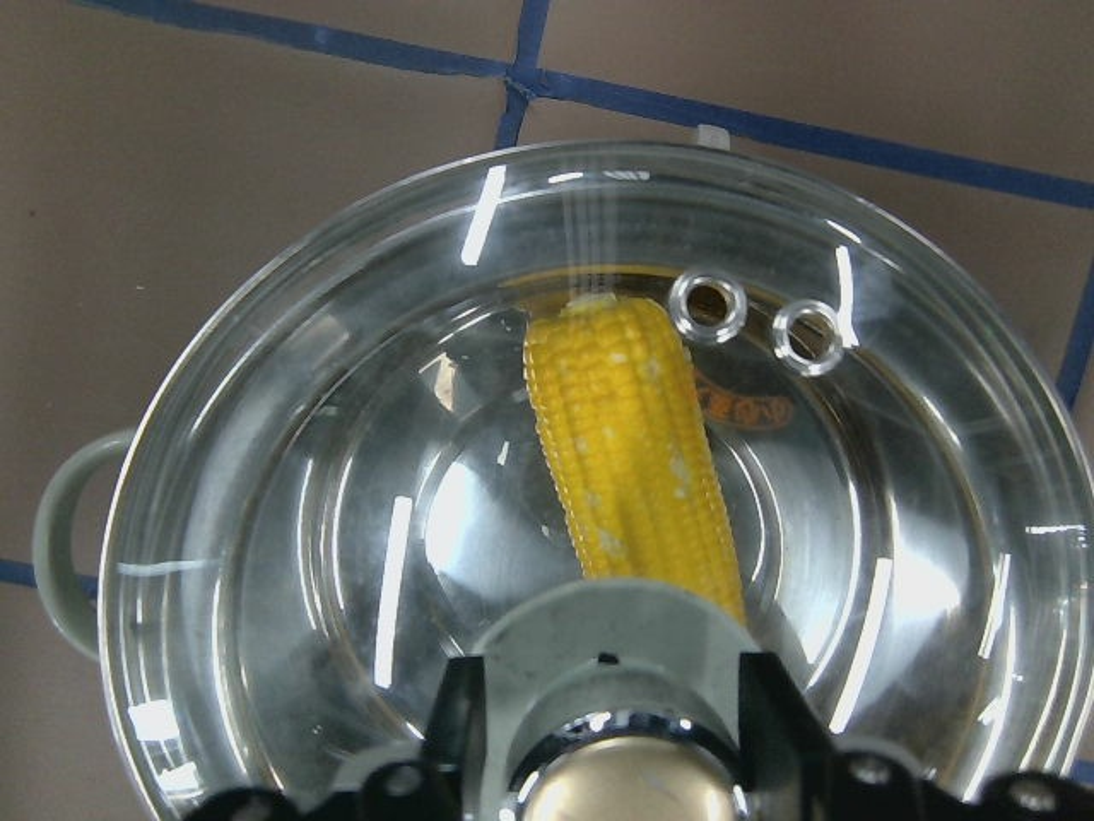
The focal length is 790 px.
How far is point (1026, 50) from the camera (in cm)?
30.1
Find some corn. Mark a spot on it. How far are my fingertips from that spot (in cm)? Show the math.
Where the fingertips would meet: at (611, 702), depth ≈ 16.0 cm
Corn: at (605, 363), depth ≈ 22.5 cm
Forward = object depth − fingertip depth = 22.5 − 16.0 = 6.5 cm
Right of the fingertips ≈ 0.3 cm
Down from the fingertips ≈ -7.2 cm
Total distance = √(forward² + right² + down²) = √(6.5² + 0.3² + (-7.2)²) = 9.7 cm
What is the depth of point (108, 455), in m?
0.207
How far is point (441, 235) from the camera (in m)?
0.193
